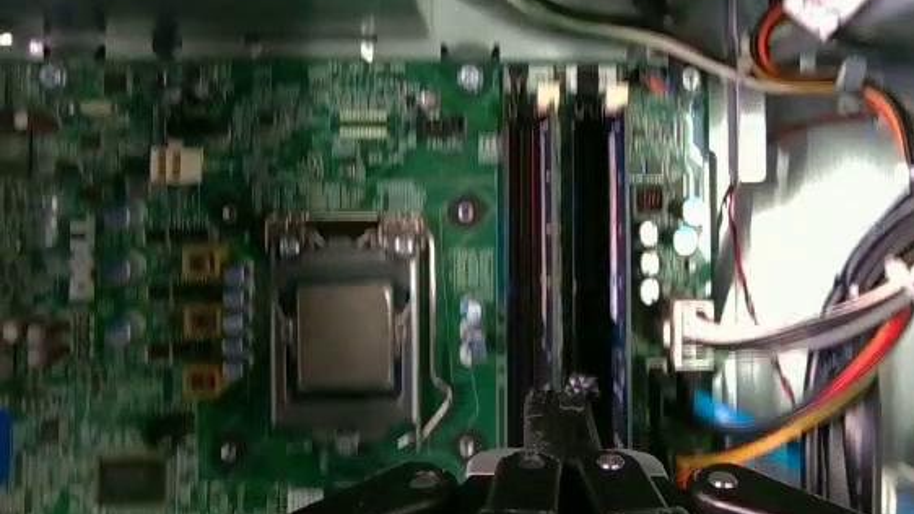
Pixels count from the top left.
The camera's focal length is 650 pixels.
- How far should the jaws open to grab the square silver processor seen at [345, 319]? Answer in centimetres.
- roughly 2.9 cm
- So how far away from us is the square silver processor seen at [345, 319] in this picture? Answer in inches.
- That's 7.9 in.
